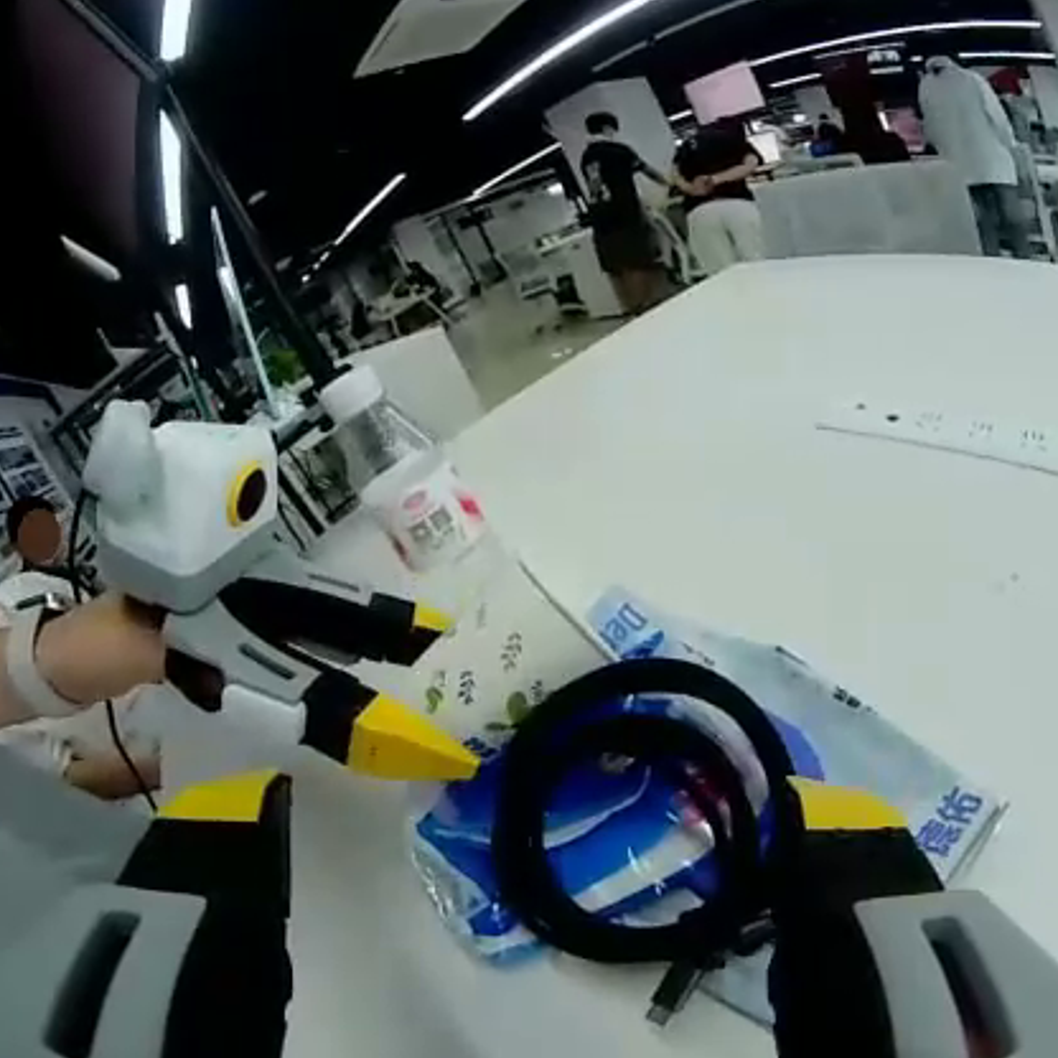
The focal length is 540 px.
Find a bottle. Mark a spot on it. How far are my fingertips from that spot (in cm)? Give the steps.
Where the fingertips would meet: pixel (570, 769), depth: about 12.8 cm
Bottle: pixel (403, 476), depth: about 27.4 cm
Forward = object depth - fingertip depth = 27.4 - 12.8 = 14.6 cm
Right of the fingertips: about -7.5 cm
Down from the fingertips: about -9.4 cm
Distance = sqrt(forward^2 + right^2 + down^2) = sqrt(14.6^2 + (-7.5)^2 + (-9.4)^2) = 18.9 cm
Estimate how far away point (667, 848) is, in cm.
16.5
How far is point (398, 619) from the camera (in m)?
0.245
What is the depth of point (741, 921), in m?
0.125
